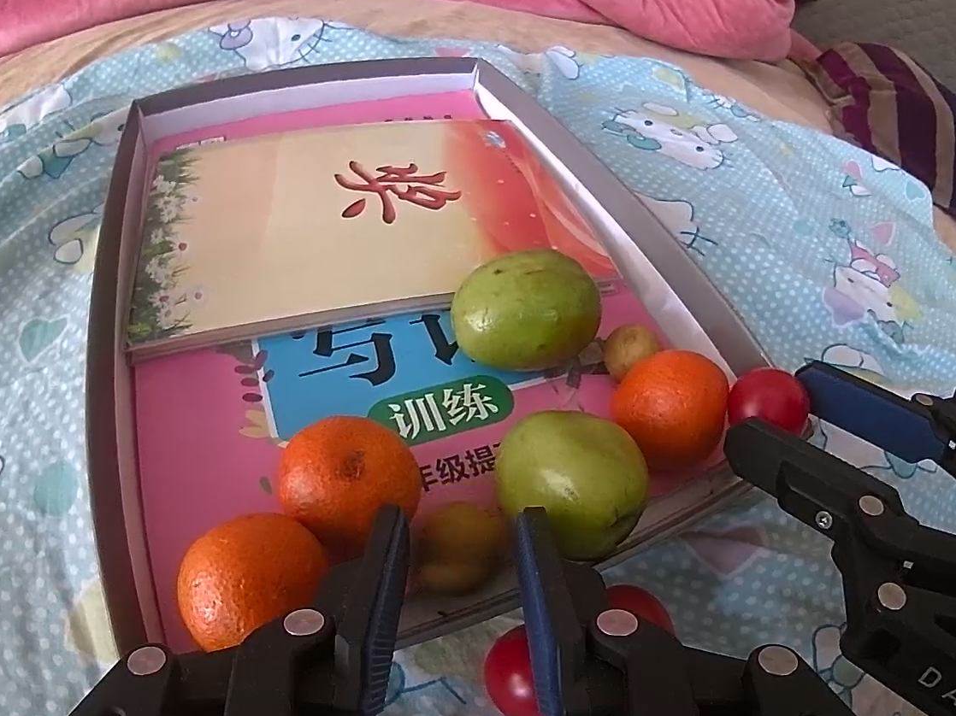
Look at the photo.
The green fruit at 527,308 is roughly 2.0 inches across.
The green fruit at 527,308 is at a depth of 6.6 inches.
